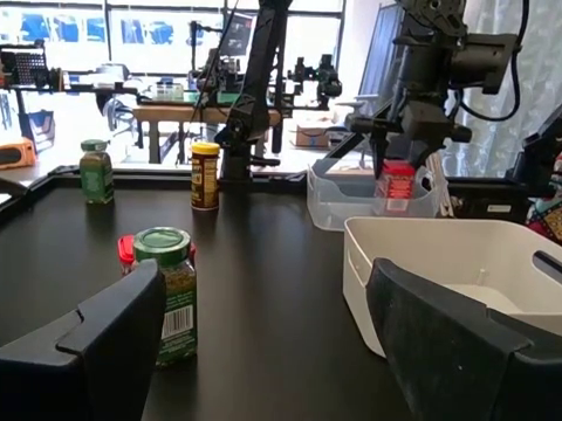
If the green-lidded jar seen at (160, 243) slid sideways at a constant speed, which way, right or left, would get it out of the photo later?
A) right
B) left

A)

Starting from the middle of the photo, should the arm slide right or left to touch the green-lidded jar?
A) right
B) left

B)

